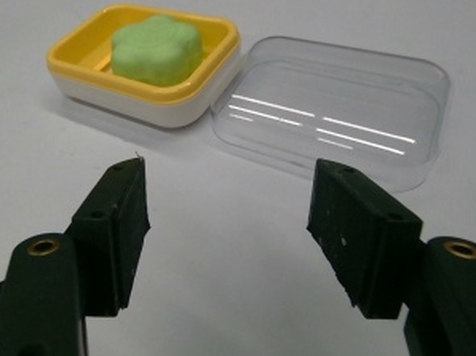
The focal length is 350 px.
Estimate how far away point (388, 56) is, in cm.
25.6
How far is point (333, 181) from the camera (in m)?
0.093
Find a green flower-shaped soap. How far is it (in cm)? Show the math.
Pixel: (155, 43)
Opposite edges: (112, 51), (200, 51)
Span in pixels = 200 - 112 = 88 px
Real span ≈ 5.8 cm
Depth = focal length * real span / span in pixels = 350 * 5.8 / 88 = 23.1 cm
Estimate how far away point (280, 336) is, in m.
0.149
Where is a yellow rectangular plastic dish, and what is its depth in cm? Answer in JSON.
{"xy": [170, 106], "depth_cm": 21.2}
